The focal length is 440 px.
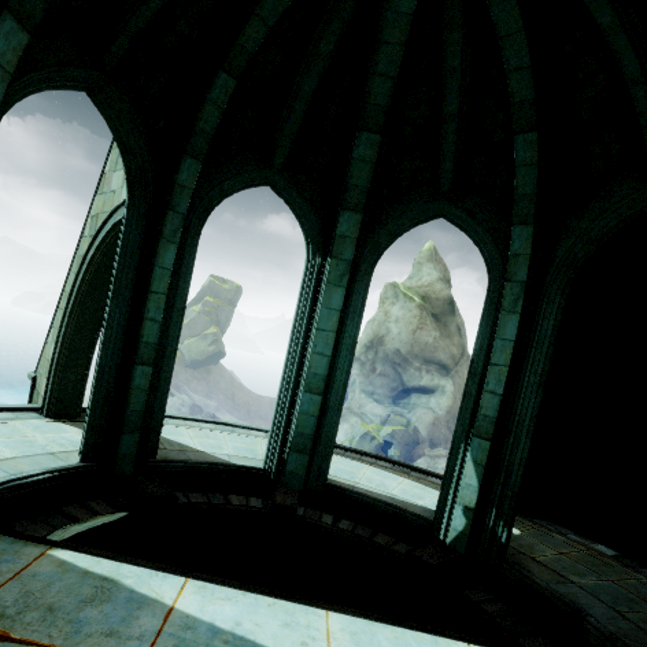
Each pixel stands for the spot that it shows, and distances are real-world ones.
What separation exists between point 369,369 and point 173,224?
1892 inches

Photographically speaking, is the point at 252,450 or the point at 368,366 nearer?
the point at 252,450

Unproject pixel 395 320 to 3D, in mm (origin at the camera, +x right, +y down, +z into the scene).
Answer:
(8618, -127, 54284)

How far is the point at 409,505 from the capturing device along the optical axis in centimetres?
881

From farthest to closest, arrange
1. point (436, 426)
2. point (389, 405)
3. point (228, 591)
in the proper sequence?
point (389, 405) > point (436, 426) > point (228, 591)

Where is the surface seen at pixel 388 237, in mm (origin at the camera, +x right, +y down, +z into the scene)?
(1226, -1596, 8718)

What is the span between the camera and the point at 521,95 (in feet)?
21.7

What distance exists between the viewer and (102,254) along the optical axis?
27.6ft

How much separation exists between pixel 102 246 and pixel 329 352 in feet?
15.9

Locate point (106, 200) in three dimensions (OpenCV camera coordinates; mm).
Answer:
(-4239, -2344, 8520)

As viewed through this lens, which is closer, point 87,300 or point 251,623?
point 251,623

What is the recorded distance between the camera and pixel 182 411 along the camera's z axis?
180 feet

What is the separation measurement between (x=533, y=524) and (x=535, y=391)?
4.19 m

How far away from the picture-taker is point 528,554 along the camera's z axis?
762 centimetres

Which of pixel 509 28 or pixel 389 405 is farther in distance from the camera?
pixel 389 405

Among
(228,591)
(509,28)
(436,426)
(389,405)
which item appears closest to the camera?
(228,591)

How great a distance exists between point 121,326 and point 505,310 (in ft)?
20.9

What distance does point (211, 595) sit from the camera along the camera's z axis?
4.47 meters

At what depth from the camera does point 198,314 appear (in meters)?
77.0

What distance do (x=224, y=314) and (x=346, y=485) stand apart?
2831 inches

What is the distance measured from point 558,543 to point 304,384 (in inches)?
231

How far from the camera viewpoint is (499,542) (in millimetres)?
6985

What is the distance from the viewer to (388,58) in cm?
689
